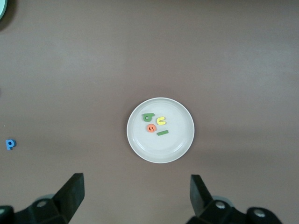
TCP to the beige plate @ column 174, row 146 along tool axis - 38.3 cm
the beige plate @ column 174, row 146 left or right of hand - right
